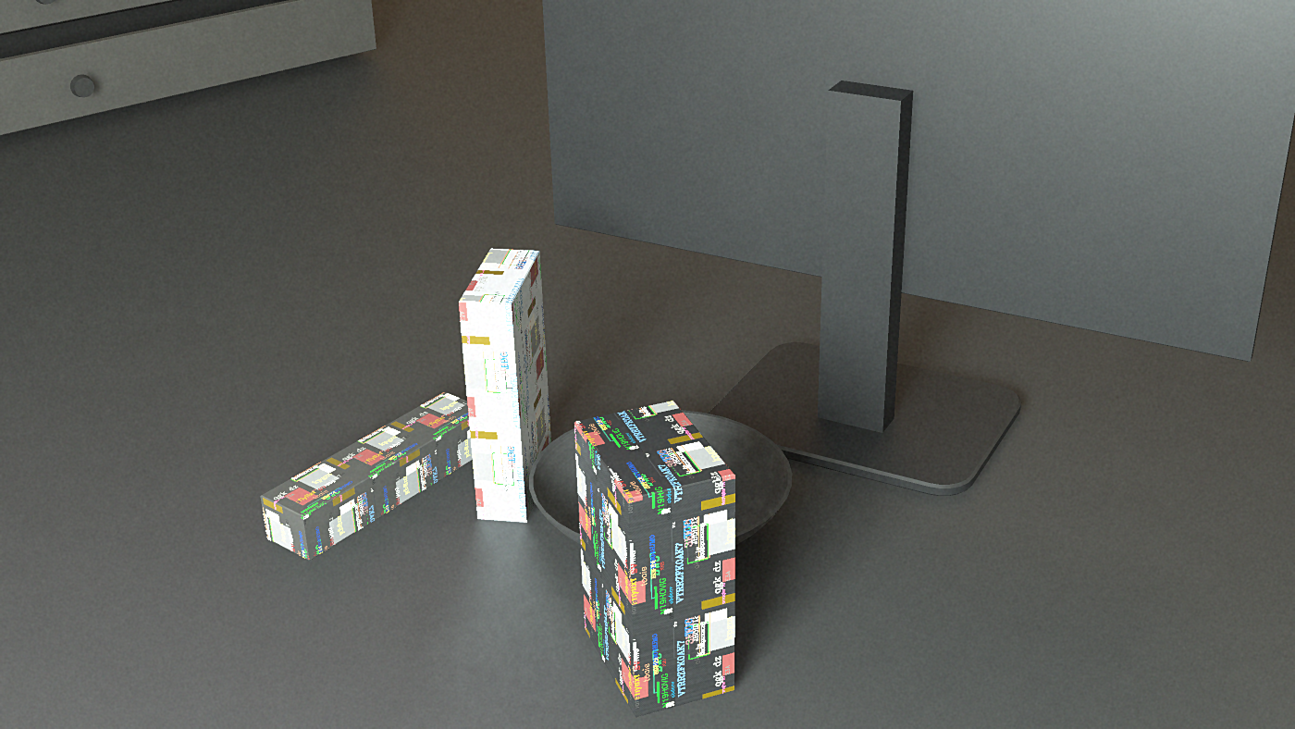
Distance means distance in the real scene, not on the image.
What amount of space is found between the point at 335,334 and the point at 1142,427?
700mm

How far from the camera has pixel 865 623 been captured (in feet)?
3.422

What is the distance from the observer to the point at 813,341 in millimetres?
1397

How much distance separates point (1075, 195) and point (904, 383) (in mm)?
256

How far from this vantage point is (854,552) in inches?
43.87

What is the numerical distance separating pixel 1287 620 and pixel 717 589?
388 millimetres

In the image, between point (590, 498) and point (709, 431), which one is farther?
point (709, 431)

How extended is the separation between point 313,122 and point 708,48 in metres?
0.870

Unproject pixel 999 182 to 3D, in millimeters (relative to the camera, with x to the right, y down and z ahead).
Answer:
(251, -129, 1130)

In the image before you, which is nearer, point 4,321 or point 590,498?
point 590,498

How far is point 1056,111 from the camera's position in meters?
1.087

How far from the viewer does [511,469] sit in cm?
113.6

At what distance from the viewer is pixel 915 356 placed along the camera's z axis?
1.369 metres

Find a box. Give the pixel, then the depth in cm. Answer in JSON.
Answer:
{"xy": [505, 380], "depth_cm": 110.2}

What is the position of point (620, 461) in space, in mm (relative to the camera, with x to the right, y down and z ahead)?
(-16, 56, 927)

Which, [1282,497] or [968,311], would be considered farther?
[968,311]

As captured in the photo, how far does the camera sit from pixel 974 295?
117.8cm

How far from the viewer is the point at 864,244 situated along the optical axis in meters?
1.173
